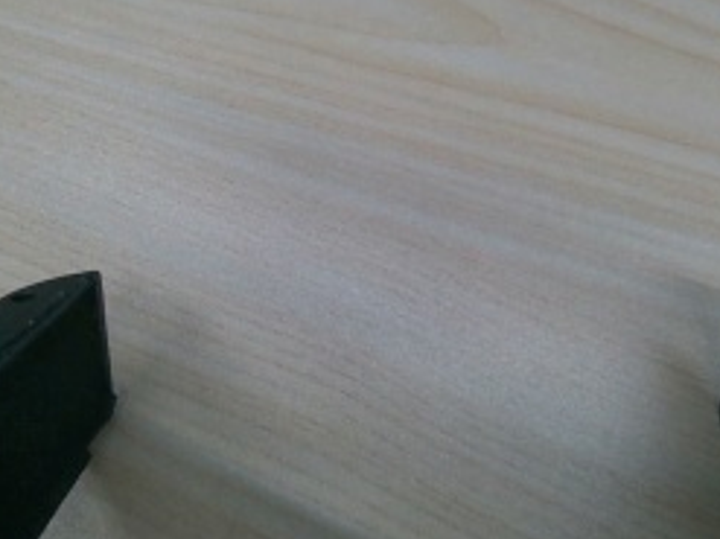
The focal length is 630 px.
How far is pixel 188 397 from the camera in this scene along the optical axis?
0.323ft

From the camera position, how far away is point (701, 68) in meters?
0.125

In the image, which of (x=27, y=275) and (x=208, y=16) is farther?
(x=208, y=16)

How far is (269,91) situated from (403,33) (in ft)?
0.101

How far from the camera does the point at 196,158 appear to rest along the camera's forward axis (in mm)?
116

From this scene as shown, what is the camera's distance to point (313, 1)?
0.433 feet

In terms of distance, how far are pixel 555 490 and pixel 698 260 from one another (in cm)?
4.7

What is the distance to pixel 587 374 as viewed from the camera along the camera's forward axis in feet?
0.329

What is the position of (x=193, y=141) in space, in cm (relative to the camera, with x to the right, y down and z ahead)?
(-3.1, -2.4, 11.7)

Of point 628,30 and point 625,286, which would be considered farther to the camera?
point 628,30

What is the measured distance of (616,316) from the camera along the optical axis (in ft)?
0.342

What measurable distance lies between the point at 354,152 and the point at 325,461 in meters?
0.055

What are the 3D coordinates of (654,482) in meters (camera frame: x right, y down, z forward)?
(0.043, 0.031, 0.094)

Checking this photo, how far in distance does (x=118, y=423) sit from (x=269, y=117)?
61mm

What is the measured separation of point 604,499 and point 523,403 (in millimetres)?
17

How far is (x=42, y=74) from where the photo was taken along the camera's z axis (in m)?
0.124

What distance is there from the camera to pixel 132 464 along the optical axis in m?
0.094

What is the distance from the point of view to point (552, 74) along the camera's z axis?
0.125m

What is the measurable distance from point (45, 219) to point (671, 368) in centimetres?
10.8

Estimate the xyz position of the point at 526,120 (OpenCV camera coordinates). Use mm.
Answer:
(32, -28, 120)
